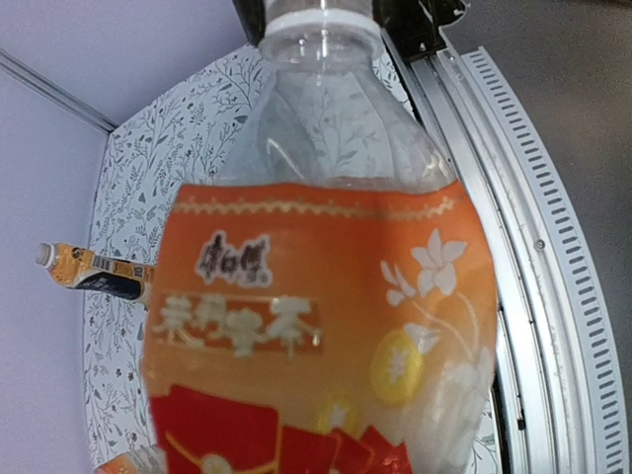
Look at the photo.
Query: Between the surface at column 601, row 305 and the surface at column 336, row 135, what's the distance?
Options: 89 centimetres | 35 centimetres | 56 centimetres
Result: 35 centimetres
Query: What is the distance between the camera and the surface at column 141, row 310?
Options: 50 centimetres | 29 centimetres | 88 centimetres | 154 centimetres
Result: 50 centimetres
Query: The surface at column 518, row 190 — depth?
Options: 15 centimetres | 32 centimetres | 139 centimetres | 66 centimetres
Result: 32 centimetres
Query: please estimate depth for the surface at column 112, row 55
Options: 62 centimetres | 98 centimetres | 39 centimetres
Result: 62 centimetres
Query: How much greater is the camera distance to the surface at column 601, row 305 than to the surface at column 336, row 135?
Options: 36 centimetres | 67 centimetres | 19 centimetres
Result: 19 centimetres
